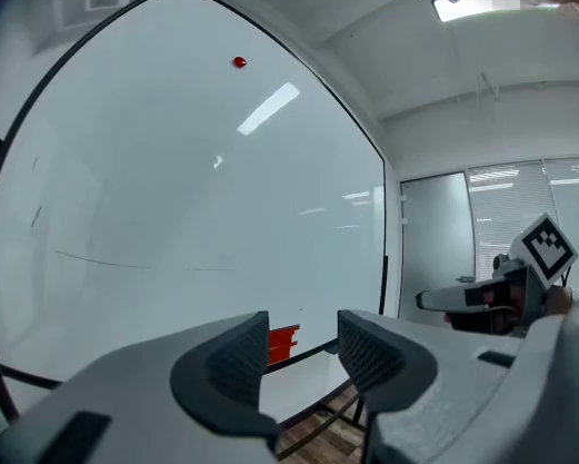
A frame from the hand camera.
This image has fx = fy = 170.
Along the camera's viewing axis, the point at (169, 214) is 0.23 meters out.
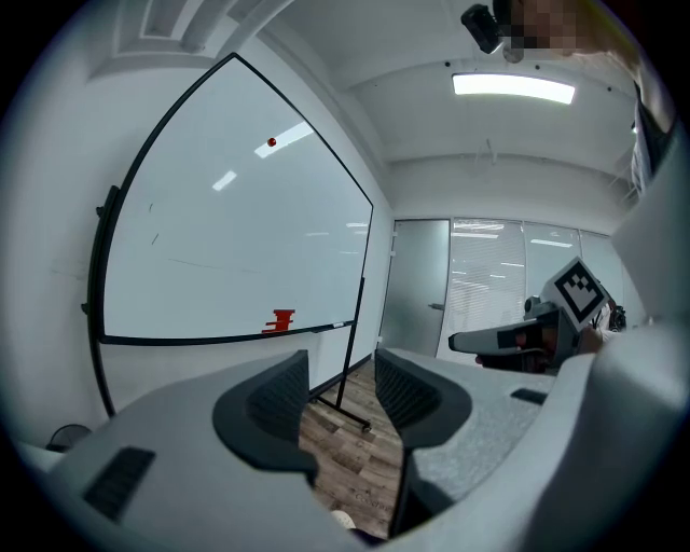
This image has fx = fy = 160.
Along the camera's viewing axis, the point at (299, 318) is 0.66 meters out.
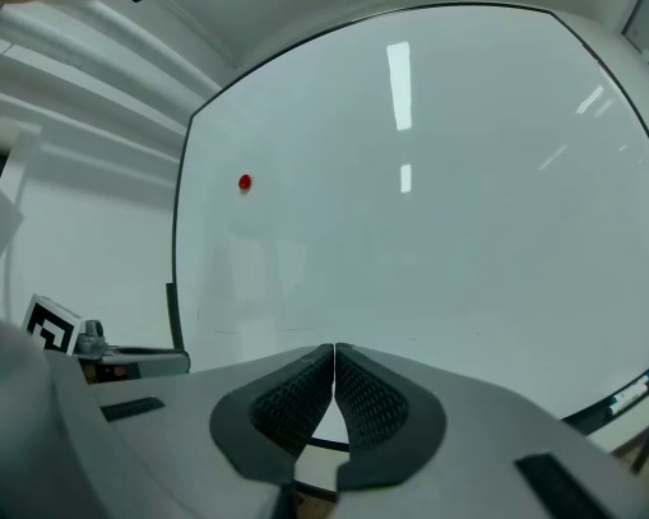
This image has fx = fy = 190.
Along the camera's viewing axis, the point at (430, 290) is 0.22 meters out.
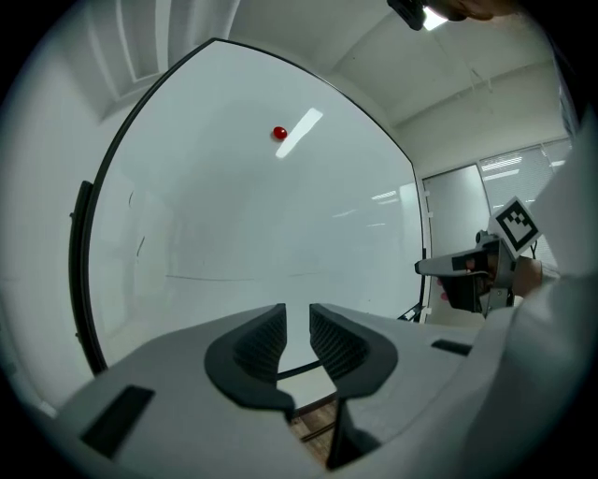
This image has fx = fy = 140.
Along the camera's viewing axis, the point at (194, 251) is 0.18 meters out.
